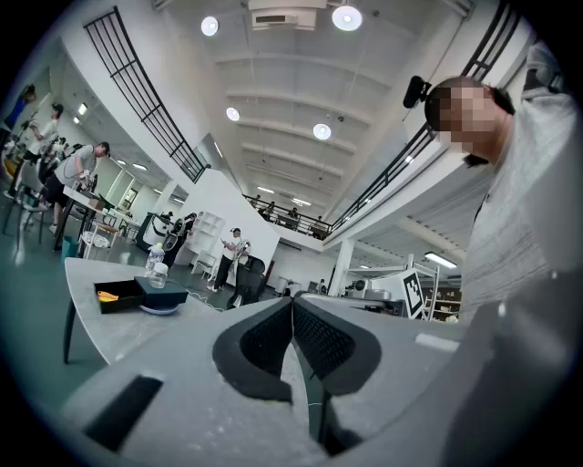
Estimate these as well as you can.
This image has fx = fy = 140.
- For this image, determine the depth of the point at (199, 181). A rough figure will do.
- about 454 cm
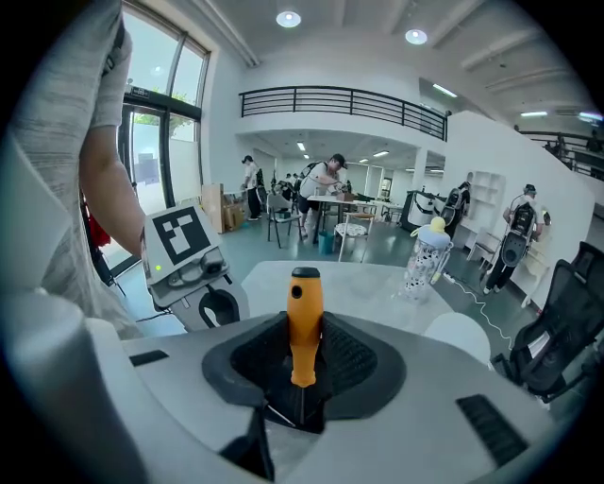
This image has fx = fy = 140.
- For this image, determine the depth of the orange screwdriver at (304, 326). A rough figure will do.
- about 10 cm
